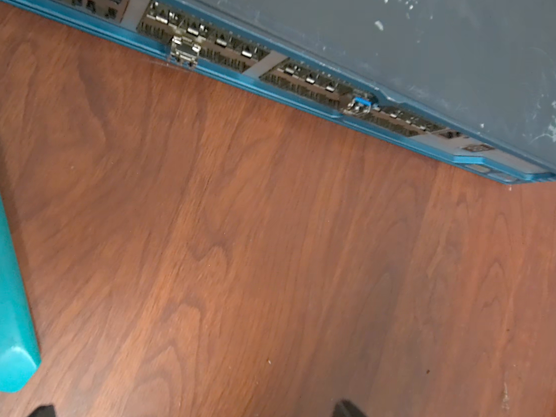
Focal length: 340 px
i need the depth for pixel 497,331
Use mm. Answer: Approximately 353 mm
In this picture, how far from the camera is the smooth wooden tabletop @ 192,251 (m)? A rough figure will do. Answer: Approximately 0.17 m
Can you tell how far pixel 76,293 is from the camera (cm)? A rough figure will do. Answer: Approximately 14 cm
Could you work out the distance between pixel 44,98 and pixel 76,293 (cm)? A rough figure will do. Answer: Approximately 8 cm
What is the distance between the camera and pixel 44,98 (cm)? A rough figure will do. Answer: Approximately 13 cm
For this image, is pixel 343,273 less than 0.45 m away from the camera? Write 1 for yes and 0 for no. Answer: 1
